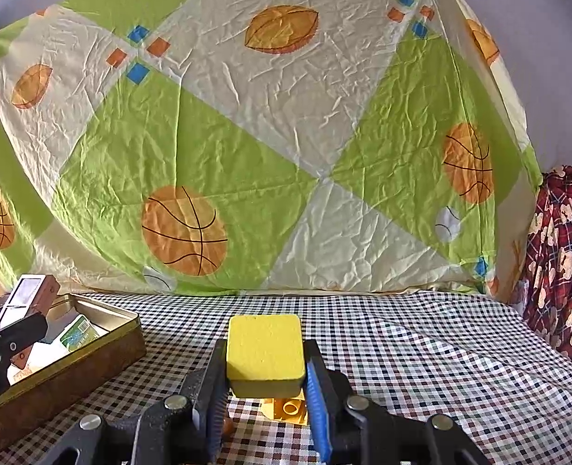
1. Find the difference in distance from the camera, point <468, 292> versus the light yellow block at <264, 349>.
0.378 meters
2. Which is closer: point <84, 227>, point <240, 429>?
point <240, 429>
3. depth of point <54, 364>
0.179 meters
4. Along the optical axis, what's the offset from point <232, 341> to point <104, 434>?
-0.052 meters
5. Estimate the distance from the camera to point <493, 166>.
0.470 meters
